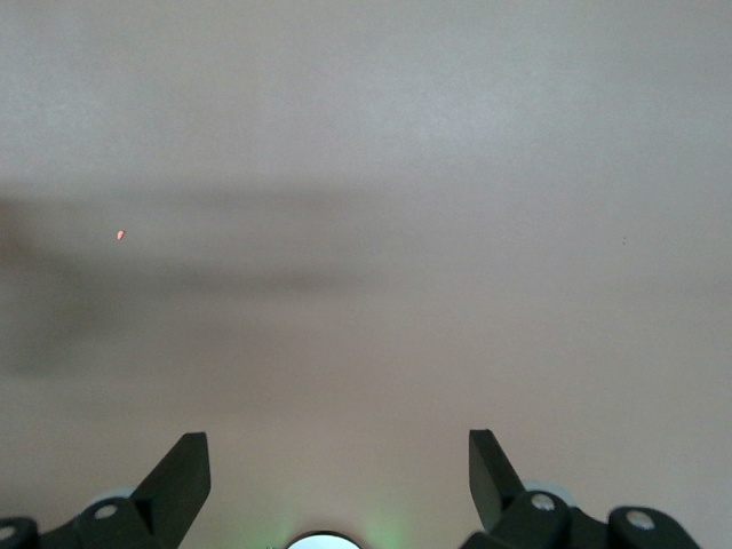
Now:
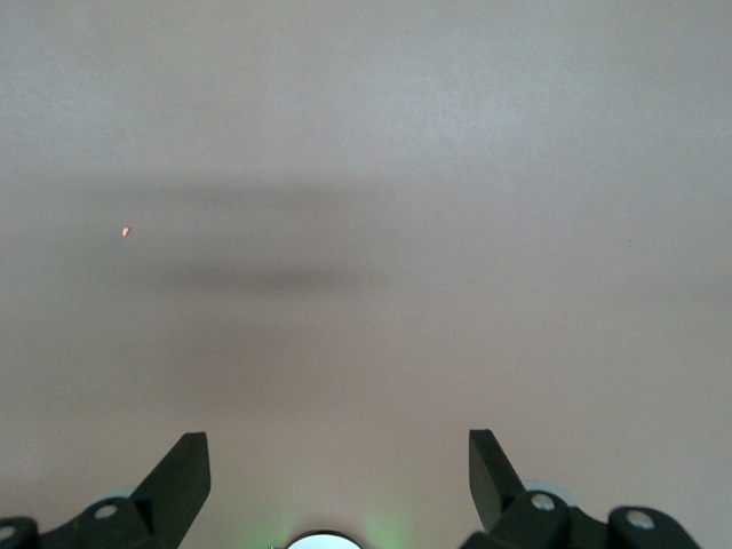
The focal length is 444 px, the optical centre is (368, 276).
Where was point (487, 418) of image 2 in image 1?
[487, 417]
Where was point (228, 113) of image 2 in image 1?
[220, 115]
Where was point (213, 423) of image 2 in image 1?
[211, 425]
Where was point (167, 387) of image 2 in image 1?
[164, 389]
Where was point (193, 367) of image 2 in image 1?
[190, 369]
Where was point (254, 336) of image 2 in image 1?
[250, 338]
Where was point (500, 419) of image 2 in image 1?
[500, 419]
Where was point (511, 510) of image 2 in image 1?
on the gripper
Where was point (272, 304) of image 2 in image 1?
[268, 305]
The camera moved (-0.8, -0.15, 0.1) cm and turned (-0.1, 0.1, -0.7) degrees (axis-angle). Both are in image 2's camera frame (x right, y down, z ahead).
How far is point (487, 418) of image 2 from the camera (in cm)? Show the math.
In image 1: (487, 417)
Lens distortion: small
Without the rotation = (487, 417) rotated by (0.1, -0.1, 0.7) degrees = (484, 418)
Parallax in x = 484 - 487 = -3 px, too small to triangulate
Estimated depth ≈ 65.1 cm
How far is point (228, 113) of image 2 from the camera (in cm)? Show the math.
In image 1: (220, 115)
Lens distortion: small
Without the rotation = (220, 115) rotated by (0.1, -0.1, 0.7) degrees = (221, 112)
Parallax in x = 221 - 228 = -7 px, too small to triangulate
Estimated depth ≈ 53.4 cm
